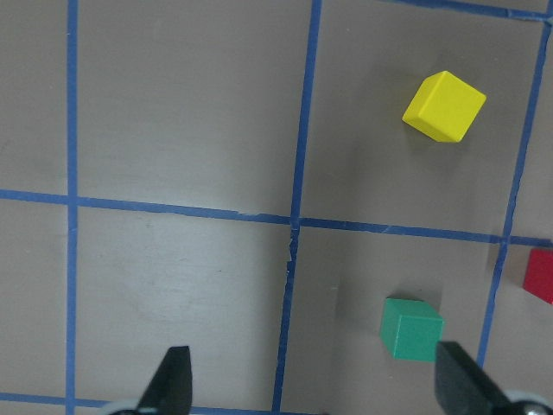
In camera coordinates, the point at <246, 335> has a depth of 463 millimeters.
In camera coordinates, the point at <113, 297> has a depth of 448 millimeters.
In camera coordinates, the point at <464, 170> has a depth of 441 millimeters.
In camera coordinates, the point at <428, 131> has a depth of 411 millimeters.
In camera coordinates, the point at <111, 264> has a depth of 442 millimeters.
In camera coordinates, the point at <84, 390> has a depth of 465 millimeters.
